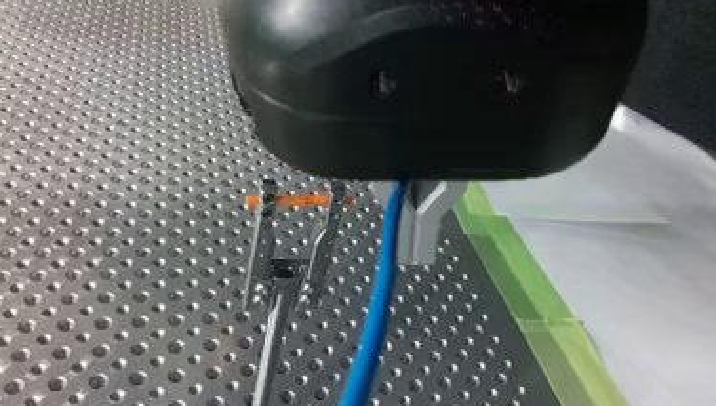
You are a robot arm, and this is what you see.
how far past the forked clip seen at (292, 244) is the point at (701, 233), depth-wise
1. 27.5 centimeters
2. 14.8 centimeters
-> 2
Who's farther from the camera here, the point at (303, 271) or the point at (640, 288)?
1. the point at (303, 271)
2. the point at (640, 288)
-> 2
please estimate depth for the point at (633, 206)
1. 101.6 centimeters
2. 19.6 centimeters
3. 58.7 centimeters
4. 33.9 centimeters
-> 3
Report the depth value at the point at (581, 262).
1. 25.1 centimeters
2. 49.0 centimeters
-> 2
